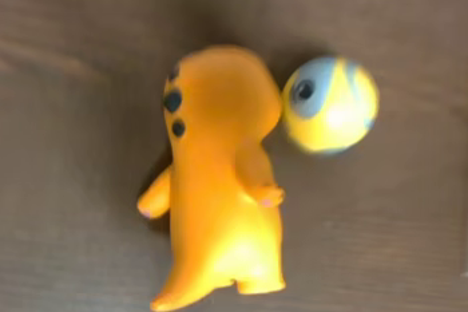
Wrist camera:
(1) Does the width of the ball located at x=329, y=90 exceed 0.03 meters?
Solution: Yes.
